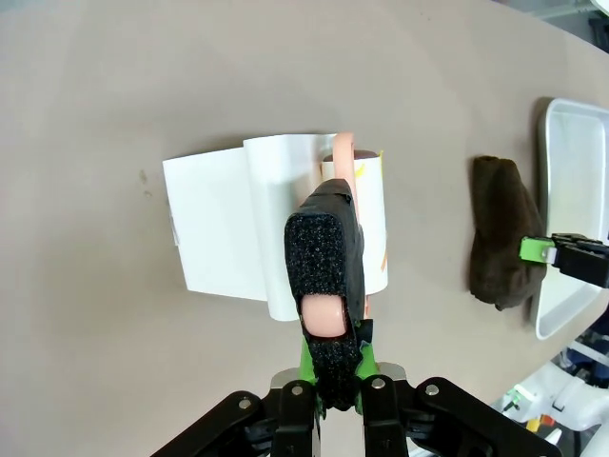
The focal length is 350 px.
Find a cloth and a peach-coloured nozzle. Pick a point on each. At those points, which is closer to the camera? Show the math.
Cloth: at (504, 280), depth ≈ 33.6 cm
Peach-coloured nozzle: at (322, 309), depth ≈ 10.5 cm
Comparison: 10.5 < 33.6
Closer to the camera: peach-coloured nozzle
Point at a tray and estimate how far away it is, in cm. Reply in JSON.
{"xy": [574, 129], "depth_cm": 41.1}
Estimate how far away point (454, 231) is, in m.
0.348
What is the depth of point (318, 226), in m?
0.099
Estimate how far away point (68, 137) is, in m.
0.208
